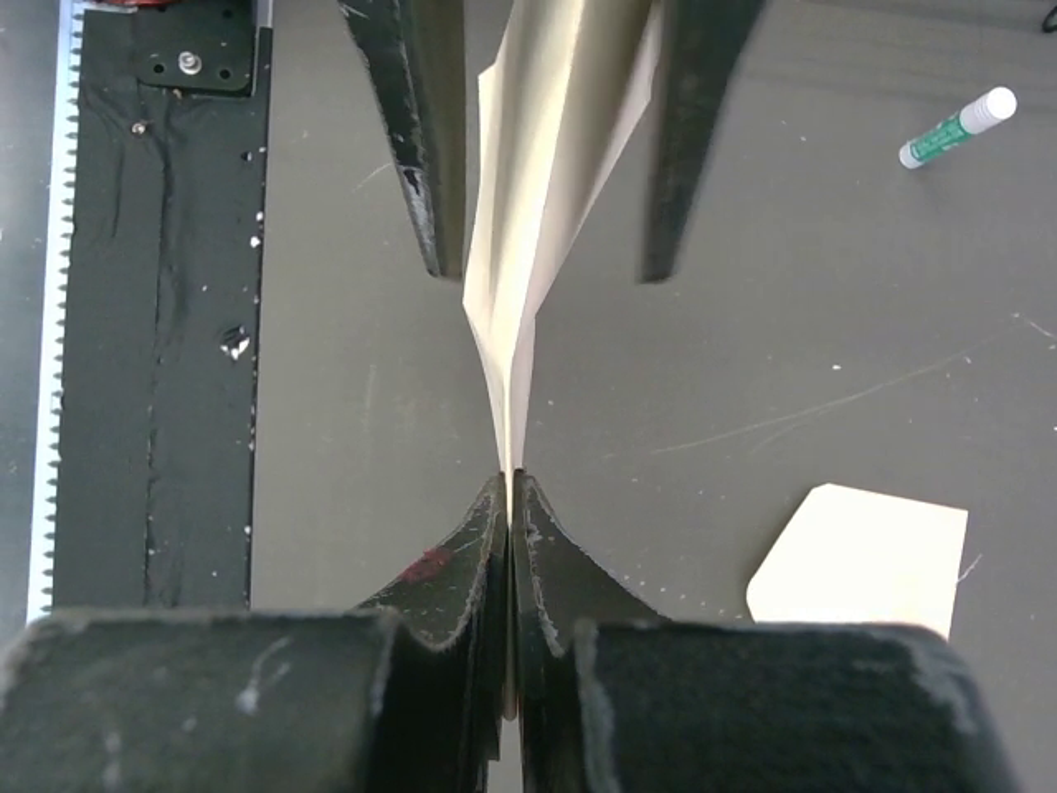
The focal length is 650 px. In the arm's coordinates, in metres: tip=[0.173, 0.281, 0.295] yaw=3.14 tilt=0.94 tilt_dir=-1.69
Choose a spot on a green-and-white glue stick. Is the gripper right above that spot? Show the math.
Green-and-white glue stick: pixel (996, 106)
Going straight down, the gripper lands at: (452, 456)
Error right in the picture ≈ 0.331 m
Error up in the picture ≈ 0.220 m
Picture right, in the arm's axes = (cos(yaw), sin(yaw)) = (cos(3.14), sin(3.14)) = (-1.000, 0.002)
Picture up, in the arm's axes = (-sin(yaw), cos(yaw)) = (-0.002, -1.000)
Move = error right × picture right + error up × picture up = 0.331 × (-1.000, 0.002) + 0.220 × (-0.002, -1.000) = (-0.331, -0.219) m
New position = tip + move = (0.173, 0.281) + (-0.331, -0.219) = (-0.158, 0.062) m
Distance to move = √((-0.331)² + (-0.219)²) = 0.397 m
Lined up (within 0.02 m)? 0.397 ≥ 0.02, so no
